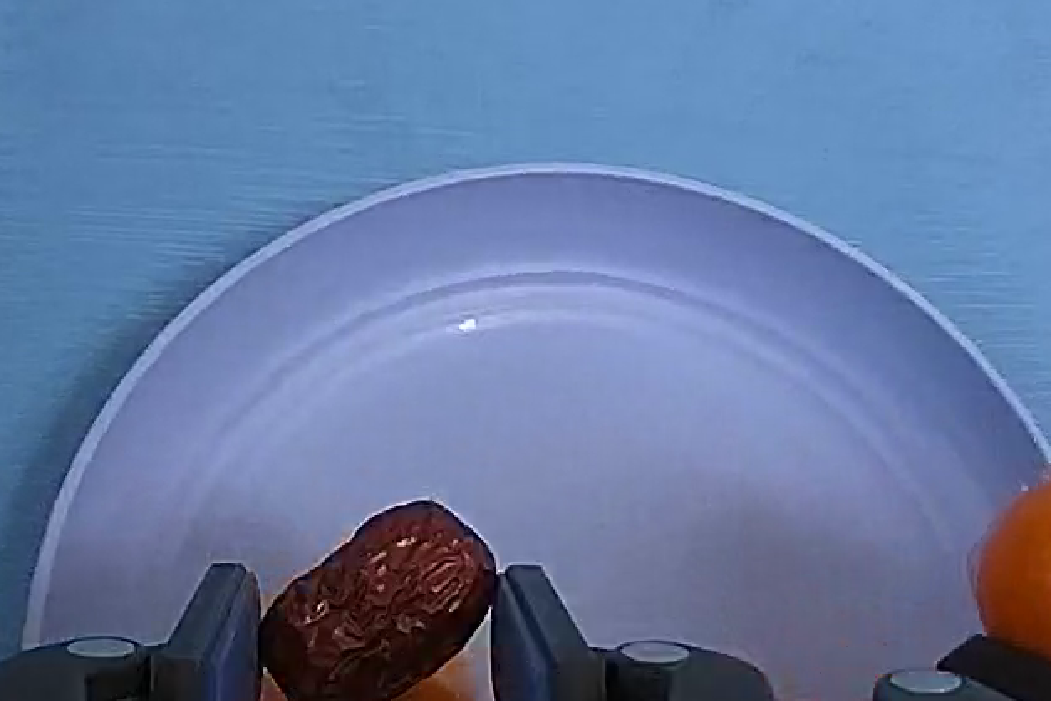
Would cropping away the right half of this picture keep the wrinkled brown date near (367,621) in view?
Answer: yes
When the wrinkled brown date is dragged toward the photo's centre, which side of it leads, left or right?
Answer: right
